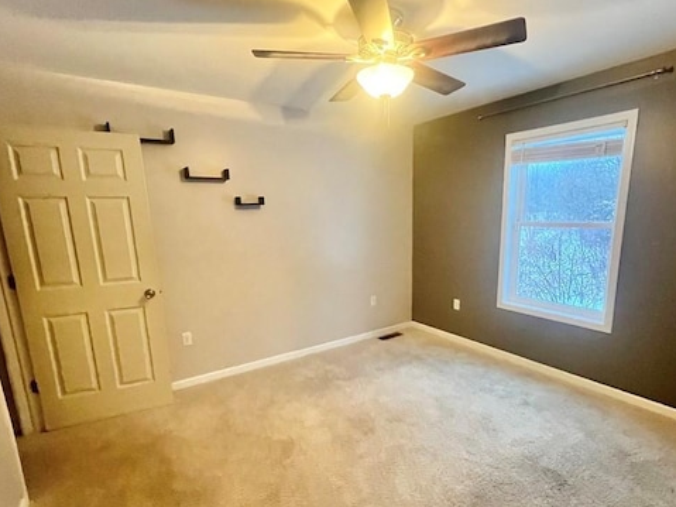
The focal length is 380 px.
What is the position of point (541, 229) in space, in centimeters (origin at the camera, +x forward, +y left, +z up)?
(322, -179, 20)

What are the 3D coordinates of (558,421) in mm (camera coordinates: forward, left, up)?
(2408, -1510, -1150)

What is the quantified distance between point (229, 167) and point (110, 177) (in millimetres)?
880

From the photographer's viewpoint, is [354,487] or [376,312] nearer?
[354,487]

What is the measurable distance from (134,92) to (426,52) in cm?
218

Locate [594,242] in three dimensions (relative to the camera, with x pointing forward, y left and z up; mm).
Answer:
(2839, -2008, 82)

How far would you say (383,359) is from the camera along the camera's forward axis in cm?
359

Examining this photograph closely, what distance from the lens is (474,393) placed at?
2.85m

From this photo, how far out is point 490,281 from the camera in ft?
11.8

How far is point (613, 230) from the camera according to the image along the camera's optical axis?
2664 millimetres

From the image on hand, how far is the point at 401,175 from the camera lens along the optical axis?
4.28 meters

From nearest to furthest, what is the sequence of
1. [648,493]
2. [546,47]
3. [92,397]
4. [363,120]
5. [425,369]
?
[648,493] → [546,47] → [92,397] → [425,369] → [363,120]

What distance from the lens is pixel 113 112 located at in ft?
9.38

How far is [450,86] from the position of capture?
2269 mm

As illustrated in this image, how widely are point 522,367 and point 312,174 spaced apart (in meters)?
2.66

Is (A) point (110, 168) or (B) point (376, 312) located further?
(B) point (376, 312)

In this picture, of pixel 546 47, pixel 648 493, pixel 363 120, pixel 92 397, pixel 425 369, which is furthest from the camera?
pixel 363 120

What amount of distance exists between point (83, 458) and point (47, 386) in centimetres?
65

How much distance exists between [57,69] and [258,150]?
1.39 m

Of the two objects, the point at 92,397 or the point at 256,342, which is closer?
the point at 92,397

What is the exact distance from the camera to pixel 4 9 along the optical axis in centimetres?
188

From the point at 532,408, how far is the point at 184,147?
330 centimetres

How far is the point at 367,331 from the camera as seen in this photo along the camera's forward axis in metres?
4.23
